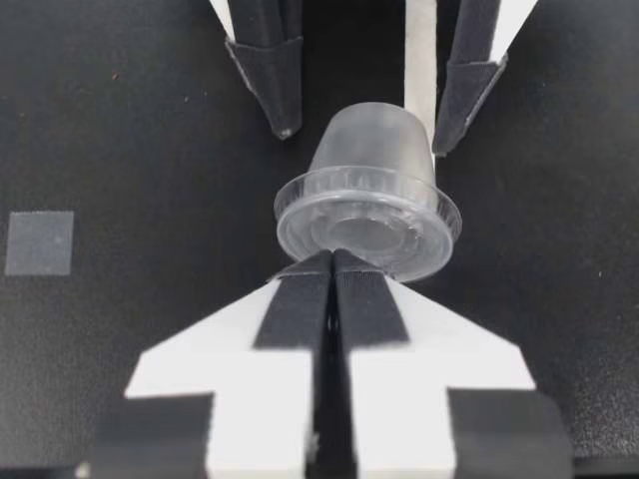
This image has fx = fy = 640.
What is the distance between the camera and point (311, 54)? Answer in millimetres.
188 millimetres.
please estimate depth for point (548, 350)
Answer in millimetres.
172 millimetres.
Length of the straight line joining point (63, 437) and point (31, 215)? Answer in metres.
0.063 metres.
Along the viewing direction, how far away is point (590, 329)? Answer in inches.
6.8 inches.
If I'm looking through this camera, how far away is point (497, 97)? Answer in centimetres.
18.4 centimetres.
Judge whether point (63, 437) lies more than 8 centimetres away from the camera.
Yep.
